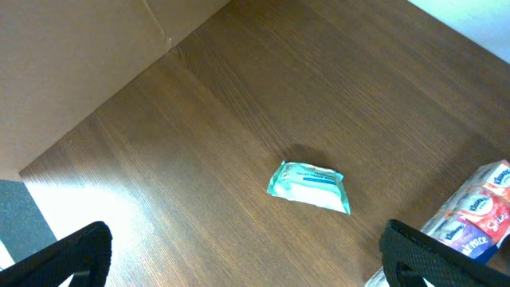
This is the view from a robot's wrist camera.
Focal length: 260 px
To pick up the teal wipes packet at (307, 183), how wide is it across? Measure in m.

~0.059 meters

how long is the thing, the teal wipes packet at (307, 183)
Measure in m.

~0.112 meters

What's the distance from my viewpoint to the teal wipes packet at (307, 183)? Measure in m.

~0.390 meters

